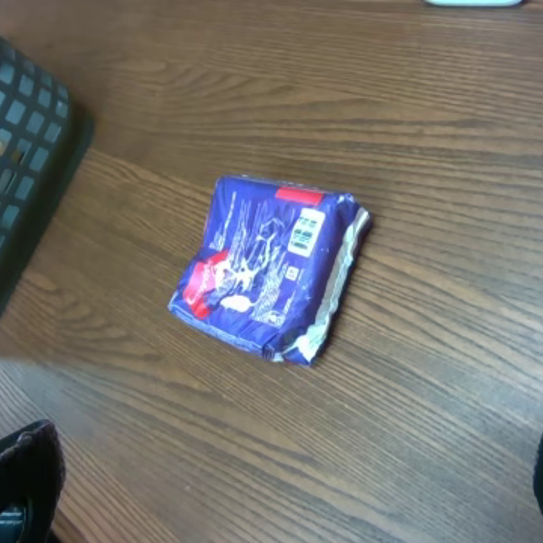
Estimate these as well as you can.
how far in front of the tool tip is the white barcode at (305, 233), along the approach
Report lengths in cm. 25.5 cm
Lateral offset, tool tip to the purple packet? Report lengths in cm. left 2.4 cm
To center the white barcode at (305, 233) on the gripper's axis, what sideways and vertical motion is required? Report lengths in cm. right 0.5 cm, down 5.0 cm
